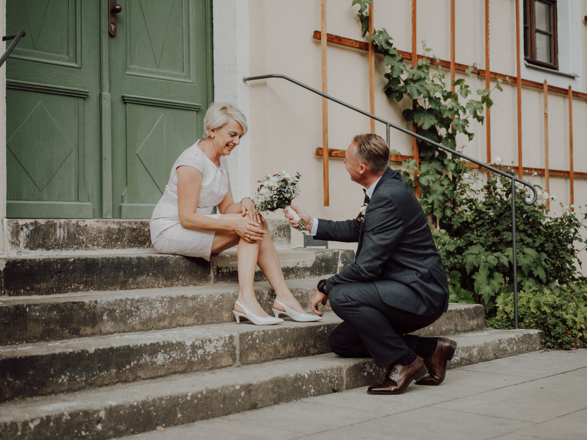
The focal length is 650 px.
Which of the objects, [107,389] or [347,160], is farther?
[347,160]

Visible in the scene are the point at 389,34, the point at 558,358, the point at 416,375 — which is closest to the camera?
the point at 416,375

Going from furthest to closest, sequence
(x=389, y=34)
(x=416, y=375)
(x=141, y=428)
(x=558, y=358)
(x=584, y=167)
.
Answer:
(x=584, y=167), (x=389, y=34), (x=558, y=358), (x=416, y=375), (x=141, y=428)

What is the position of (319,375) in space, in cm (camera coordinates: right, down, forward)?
(13, 78, 322)

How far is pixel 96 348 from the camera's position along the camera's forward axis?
2.77 m

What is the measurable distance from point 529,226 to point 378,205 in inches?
117

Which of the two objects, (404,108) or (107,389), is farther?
(404,108)

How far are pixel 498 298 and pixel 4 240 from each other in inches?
139

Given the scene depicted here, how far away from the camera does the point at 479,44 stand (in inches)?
277

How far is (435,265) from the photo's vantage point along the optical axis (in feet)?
10.8

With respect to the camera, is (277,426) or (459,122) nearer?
(277,426)

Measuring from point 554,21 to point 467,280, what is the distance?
14.4 feet

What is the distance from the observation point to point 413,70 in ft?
20.0

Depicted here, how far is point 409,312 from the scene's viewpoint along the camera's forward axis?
3.25 m

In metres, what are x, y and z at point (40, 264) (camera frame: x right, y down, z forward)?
(-1.30, 0.23, 3.30)

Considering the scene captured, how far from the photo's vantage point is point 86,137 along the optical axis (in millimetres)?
4601

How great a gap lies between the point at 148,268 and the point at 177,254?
0.74 feet

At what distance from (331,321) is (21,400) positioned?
5.78 ft

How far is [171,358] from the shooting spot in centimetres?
299

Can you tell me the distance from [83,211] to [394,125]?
238cm

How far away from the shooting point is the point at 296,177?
3.82m

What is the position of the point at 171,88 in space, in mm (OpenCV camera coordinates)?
(-949, -1026, 5034)

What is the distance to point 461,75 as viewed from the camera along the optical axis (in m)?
6.85
